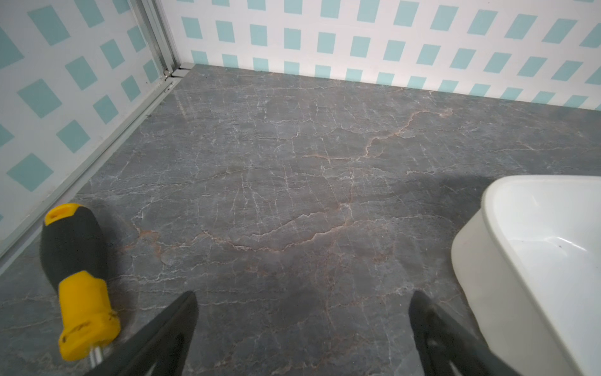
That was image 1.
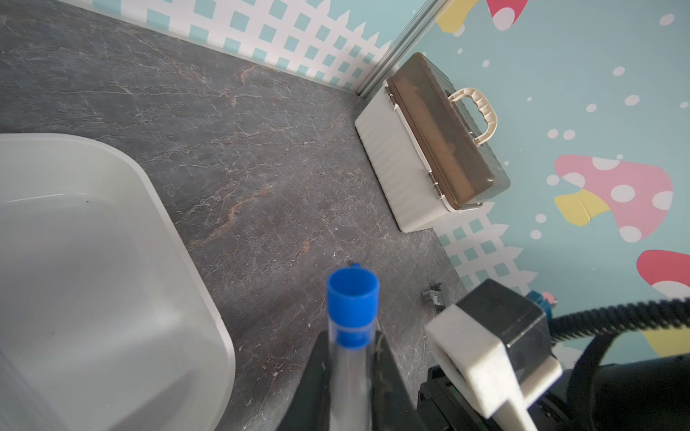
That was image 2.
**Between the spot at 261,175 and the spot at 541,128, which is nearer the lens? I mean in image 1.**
The spot at 261,175.

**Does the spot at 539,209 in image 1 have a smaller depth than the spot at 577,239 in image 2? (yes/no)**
Yes.

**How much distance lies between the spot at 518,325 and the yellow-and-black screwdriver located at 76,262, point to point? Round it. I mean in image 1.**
Around 27cm.

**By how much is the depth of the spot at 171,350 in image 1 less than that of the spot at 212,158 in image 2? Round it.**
25cm.

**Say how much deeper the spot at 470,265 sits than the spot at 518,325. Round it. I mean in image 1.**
Around 3cm.

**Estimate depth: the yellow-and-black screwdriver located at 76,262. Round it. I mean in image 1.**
Around 15cm.

